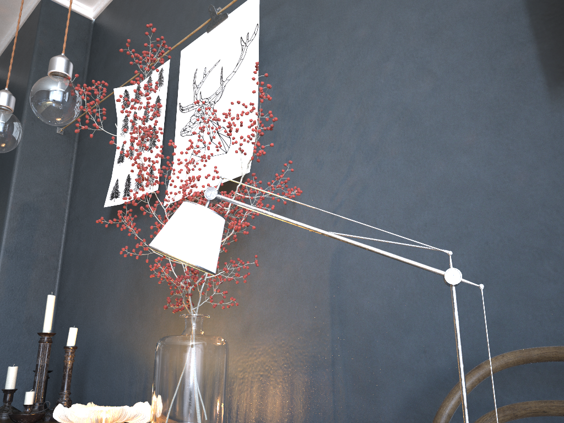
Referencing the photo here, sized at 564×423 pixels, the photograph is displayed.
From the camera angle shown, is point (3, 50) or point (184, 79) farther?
point (3, 50)

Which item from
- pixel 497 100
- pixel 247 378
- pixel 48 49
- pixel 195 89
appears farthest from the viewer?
pixel 48 49

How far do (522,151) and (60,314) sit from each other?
2266mm

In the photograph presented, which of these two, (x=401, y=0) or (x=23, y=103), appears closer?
(x=401, y=0)

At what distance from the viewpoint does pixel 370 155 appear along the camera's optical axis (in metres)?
1.25

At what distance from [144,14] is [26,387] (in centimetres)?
194

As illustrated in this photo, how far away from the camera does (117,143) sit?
2152 mm

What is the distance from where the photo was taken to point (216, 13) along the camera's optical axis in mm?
1727

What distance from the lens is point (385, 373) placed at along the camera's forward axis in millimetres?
1087

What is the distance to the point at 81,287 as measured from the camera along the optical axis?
92.4 inches

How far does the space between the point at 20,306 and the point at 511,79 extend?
2.37 metres

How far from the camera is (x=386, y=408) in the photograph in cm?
107

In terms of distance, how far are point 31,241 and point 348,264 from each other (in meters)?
1.94

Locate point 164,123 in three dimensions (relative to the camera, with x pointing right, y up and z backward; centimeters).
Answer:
(-50, 41, -208)

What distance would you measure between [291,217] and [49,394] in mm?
1720

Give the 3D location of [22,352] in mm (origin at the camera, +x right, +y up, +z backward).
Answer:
(-1264, -647, -2376)

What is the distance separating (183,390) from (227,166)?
674 mm

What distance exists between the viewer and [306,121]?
1445mm

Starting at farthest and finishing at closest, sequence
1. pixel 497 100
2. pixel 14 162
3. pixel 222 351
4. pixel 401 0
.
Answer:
1. pixel 14 162
2. pixel 401 0
3. pixel 222 351
4. pixel 497 100

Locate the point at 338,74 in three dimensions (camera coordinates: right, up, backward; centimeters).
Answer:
(16, 41, -139)

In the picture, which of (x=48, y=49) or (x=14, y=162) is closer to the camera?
(x=14, y=162)

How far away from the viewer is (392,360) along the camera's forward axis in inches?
42.6

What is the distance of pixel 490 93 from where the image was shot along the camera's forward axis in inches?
41.2
